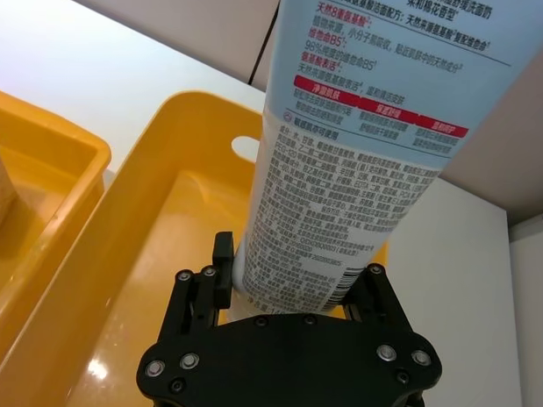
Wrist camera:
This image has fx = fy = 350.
[request] Tell me the distance between the surface at <50, 266> and the surface at <253, 284>. (Unit: cm)
[reply] about 18.0 cm
[request] Camera-to-surface at <525, 313> range? (Unit: cm)
[reply] about 39.5 cm
[request] From where this photo was taken, how far away is the surface at <430, 325>? (Unit: cm)
[reply] about 36.5 cm
[request] does the surface at <521, 205> sit closer to the lens than the surface at <380, 56> does
True or false?
[reply] false
[request] Range to the surface at <50, 266>? (Unit: cm)
[reply] about 23.9 cm
[request] Relative to the camera, is the surface at <253, 284> farther off than the surface at <516, 119>? True or false?
[reply] false
[request] How far does the surface at <525, 313> sit from the surface at <521, 205>? (Unit: cm)
[reply] about 12.9 cm
